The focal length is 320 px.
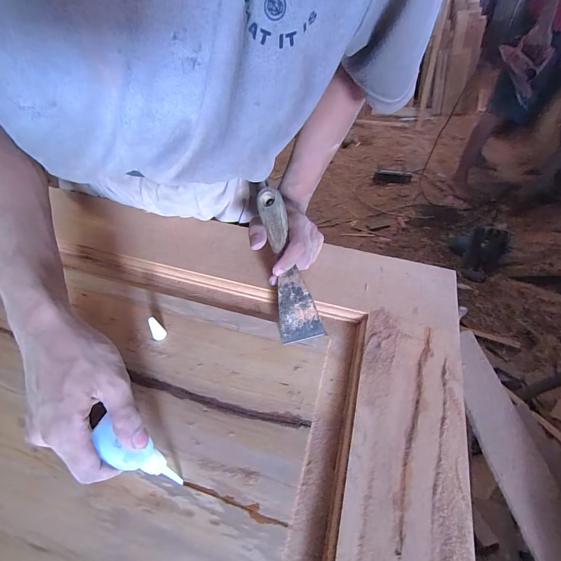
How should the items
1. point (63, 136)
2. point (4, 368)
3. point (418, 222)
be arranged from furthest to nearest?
point (418, 222) > point (4, 368) > point (63, 136)

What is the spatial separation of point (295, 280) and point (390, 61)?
0.223 metres

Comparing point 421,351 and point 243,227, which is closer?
point 421,351

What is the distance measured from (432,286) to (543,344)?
3.769ft

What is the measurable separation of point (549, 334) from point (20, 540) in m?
1.551

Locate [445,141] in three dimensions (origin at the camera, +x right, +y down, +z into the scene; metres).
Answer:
(1.147, -0.968, 2.294)

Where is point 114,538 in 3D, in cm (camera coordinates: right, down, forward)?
(-13.2, 20.5, 24.8)

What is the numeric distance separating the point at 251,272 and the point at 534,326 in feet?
4.490

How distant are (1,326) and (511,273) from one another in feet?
5.987

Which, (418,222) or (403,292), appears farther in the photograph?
(418,222)

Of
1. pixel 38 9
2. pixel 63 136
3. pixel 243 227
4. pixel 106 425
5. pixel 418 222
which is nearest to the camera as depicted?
pixel 38 9

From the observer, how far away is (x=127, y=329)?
0.367 metres

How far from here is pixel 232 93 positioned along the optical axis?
0.269 meters

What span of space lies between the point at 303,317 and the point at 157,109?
238 mm

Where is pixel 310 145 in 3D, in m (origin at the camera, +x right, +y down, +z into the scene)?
(0.040, -0.180, 0.437)

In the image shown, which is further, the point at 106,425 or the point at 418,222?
the point at 418,222

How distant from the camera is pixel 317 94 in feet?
0.906

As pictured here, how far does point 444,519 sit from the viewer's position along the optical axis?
252 millimetres

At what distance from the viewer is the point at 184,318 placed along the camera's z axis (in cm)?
37.7

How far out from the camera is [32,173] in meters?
0.298

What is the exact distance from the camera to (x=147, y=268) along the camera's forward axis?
1.395 ft

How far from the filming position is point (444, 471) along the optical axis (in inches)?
10.89

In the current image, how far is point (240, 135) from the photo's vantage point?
0.284 metres
